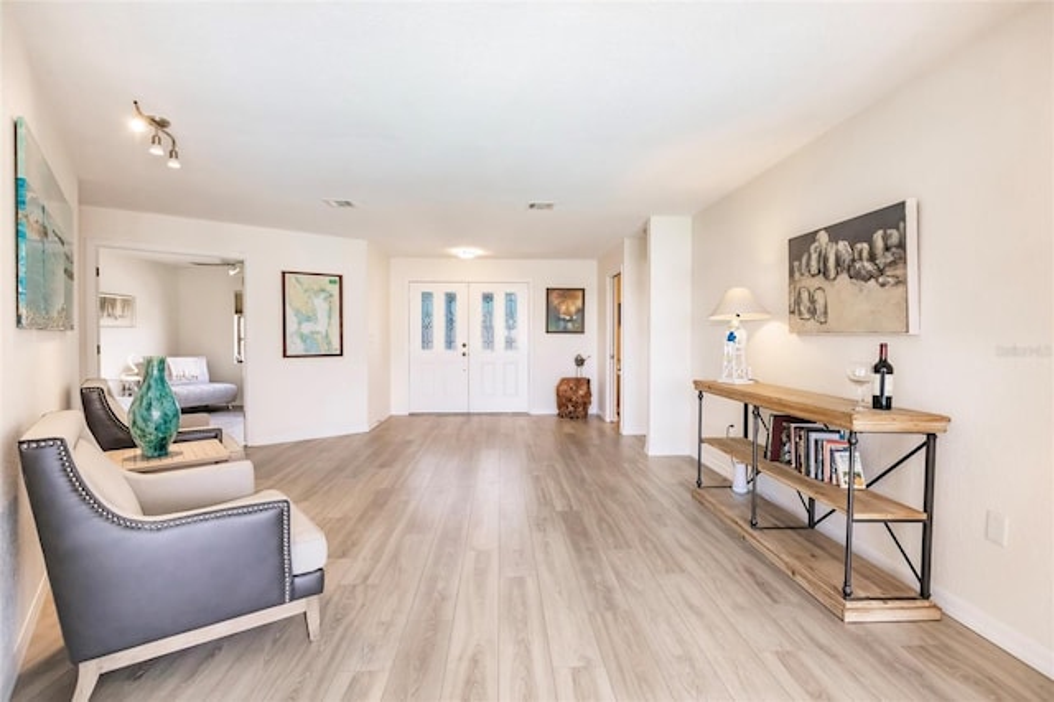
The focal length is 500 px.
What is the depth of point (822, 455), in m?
2.530
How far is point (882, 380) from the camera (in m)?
2.191
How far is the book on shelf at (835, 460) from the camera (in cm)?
243.8
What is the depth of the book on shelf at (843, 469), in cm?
238.5
